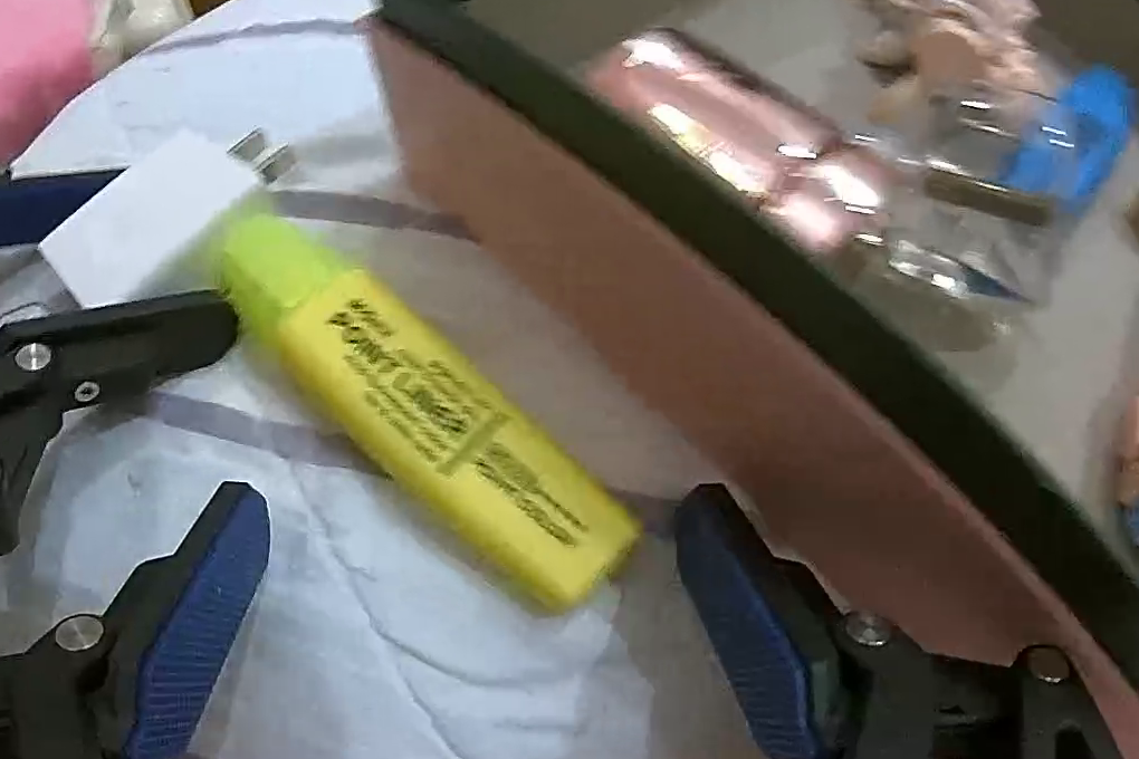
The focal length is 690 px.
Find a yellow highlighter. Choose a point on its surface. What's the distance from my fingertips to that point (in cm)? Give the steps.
Where the fingertips would meet: at (476, 508), depth ≈ 12.9 cm
Yellow highlighter: at (419, 411), depth ≈ 11.5 cm
Ahead = object depth - fingertip depth = 11.5 - 12.9 = -1.4 cm
Right of the fingertips ≈ -1.0 cm
Down from the fingertips ≈ -2.1 cm
Straight-line distance = √(ahead² + right² + down²) = √((-1.4)² + (-1.0)² + (-2.1)²) = 2.7 cm
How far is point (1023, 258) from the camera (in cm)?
10.6
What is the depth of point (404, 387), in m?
0.117
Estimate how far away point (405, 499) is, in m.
0.120
